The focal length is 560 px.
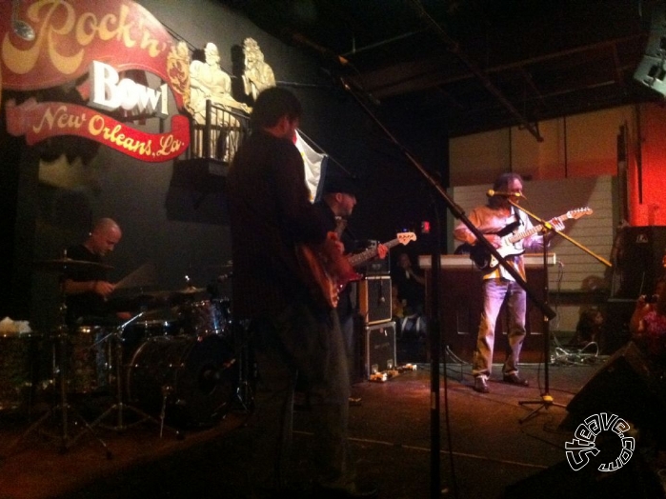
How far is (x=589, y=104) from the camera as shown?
994cm

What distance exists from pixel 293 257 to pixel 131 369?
89.2 inches

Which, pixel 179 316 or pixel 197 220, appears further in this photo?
pixel 197 220

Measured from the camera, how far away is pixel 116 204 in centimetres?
551

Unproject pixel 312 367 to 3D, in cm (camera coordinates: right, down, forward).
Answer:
(-9, 51, 242)

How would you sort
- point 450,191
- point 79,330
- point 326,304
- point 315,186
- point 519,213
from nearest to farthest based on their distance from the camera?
point 326,304 → point 79,330 → point 519,213 → point 315,186 → point 450,191

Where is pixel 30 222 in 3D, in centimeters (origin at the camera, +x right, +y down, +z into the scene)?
(-255, -23, 474)

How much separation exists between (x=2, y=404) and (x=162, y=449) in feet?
4.02

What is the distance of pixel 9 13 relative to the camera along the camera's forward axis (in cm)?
435

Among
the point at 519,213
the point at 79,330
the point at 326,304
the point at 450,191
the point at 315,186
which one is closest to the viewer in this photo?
the point at 326,304

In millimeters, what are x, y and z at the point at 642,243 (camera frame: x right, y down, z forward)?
(4113, -82, 7476)

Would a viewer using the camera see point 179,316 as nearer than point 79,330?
No

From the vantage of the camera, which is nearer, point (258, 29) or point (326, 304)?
point (326, 304)

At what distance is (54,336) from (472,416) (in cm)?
309

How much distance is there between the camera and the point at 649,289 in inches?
287

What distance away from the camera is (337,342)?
2506 millimetres

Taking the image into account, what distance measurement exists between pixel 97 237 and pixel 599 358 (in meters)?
6.26

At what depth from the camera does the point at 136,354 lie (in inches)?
162

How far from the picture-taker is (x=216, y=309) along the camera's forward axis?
4.53 metres

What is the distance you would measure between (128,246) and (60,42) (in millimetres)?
1933

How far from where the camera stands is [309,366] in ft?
7.91

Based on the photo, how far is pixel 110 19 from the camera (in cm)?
492

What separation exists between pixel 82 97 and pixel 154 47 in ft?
2.79
